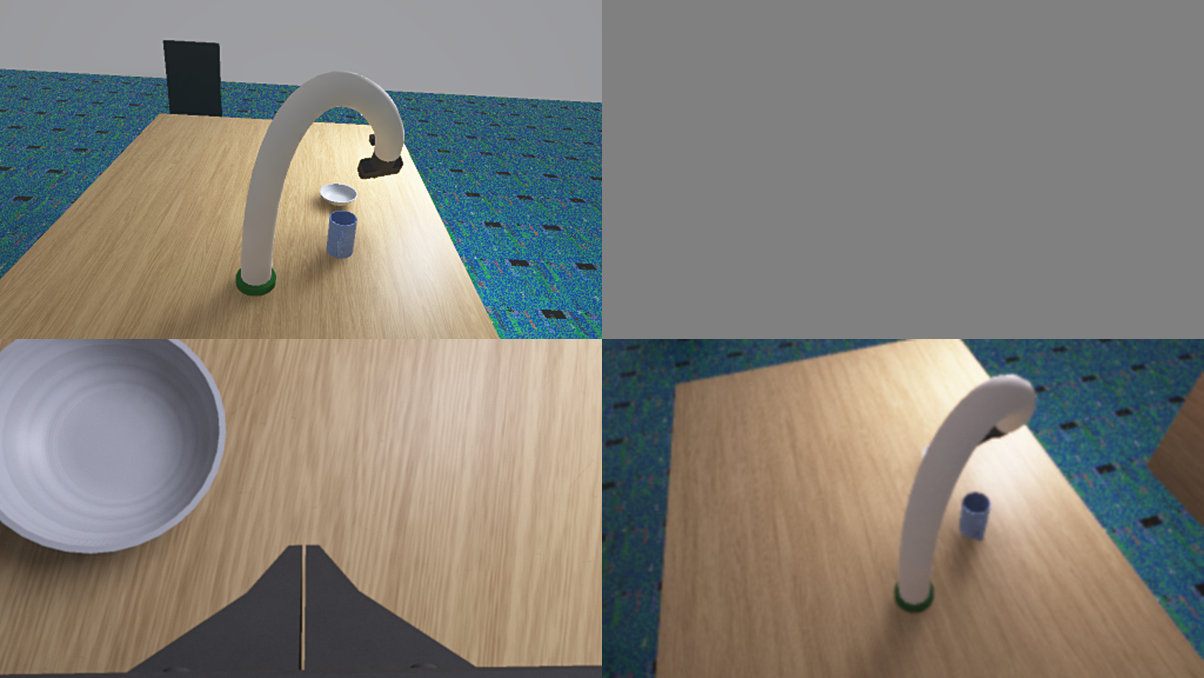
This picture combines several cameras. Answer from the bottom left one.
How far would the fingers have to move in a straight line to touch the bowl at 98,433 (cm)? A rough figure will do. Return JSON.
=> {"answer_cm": 15}
